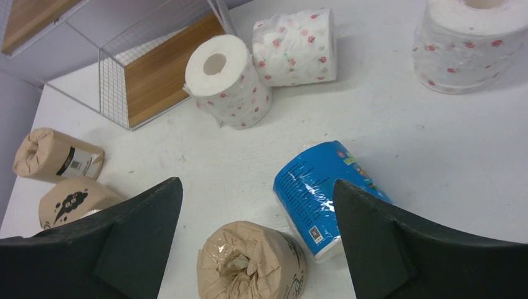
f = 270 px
Image-space vertical direction needed to move the tan-wrapped paper towel roll @ (251, 260) onto the blue roll @ (325, 164): up or down? -> Up.
Lateral avoidance of the blue roll @ (325, 164): which direction should the gripper move? -> Left.
